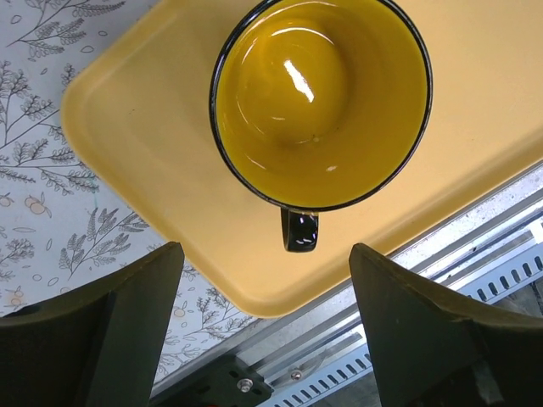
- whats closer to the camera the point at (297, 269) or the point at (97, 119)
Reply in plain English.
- The point at (97, 119).
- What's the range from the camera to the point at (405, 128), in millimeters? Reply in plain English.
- 144 millimetres or so.
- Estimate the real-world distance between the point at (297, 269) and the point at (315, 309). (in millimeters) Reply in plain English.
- Looks like 50 millimetres.
